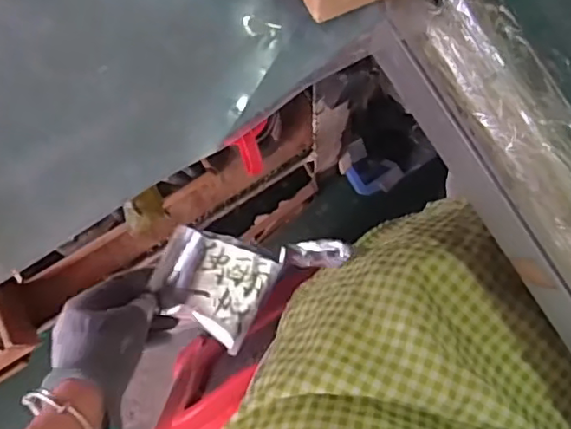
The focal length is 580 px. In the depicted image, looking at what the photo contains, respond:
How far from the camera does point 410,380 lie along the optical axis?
0.335m

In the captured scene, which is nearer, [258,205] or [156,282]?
[156,282]

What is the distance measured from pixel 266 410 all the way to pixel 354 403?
54 millimetres

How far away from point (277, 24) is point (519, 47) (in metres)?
0.106

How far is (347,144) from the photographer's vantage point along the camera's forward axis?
33.06 inches

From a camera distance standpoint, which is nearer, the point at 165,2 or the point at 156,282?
the point at 165,2

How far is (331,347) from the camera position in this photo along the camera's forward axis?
35.8cm

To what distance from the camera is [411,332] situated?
34.9cm

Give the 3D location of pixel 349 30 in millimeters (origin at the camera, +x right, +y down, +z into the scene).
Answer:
(28, -79, 243)

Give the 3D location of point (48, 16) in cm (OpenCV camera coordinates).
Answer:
(-9.6, -8.3, 25.7)

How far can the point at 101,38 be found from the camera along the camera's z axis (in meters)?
0.255

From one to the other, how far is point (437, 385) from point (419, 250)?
95mm

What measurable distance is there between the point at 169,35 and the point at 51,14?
48 mm

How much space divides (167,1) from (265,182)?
412 millimetres

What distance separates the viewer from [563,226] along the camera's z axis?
240mm

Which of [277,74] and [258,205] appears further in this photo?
[258,205]

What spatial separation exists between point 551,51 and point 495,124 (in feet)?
0.136

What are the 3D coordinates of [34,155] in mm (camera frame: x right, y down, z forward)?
(-99, -24, 252)

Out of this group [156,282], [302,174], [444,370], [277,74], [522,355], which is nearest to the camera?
[277,74]

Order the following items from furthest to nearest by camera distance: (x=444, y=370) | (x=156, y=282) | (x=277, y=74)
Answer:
1. (x=156, y=282)
2. (x=444, y=370)
3. (x=277, y=74)

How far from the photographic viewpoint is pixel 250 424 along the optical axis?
365mm

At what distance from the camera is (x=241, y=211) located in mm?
860

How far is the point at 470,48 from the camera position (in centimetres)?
24.1
